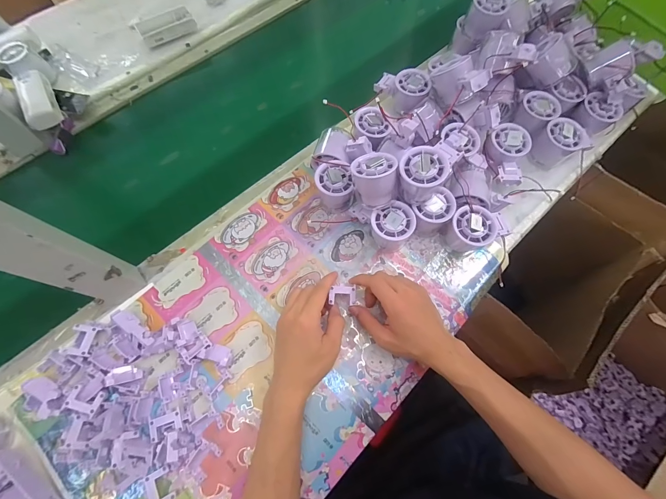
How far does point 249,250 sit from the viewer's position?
0.440m

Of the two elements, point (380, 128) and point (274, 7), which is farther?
point (274, 7)

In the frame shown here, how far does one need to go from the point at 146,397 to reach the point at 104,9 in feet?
2.567

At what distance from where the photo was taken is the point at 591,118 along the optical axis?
48.3 cm

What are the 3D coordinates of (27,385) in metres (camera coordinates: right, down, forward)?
(-0.347, 0.155, 0.347)

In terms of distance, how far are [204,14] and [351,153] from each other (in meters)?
0.487

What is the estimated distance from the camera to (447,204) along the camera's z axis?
417mm

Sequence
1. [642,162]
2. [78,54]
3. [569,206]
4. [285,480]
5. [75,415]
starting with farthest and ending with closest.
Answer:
[642,162], [569,206], [78,54], [75,415], [285,480]

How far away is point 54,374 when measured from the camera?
365 millimetres

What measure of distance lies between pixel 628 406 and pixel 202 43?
1429 mm

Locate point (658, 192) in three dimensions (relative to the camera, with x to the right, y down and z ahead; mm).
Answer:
(972, -170, 909)

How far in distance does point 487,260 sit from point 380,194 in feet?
0.633

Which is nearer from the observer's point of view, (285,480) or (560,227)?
(285,480)

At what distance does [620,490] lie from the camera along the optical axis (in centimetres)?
27.2

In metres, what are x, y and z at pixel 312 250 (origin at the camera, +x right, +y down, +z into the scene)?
(-0.030, 0.001, 0.443)

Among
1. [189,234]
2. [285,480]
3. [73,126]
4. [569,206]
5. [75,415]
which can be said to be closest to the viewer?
[285,480]

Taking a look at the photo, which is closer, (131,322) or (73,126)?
(131,322)

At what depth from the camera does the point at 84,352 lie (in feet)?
1.202

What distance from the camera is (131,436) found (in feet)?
1.138

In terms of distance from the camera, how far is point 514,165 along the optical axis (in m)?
0.459

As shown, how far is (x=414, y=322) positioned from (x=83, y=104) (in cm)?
65.5

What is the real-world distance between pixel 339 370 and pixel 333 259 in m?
0.149

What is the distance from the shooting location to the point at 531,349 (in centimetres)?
63.2
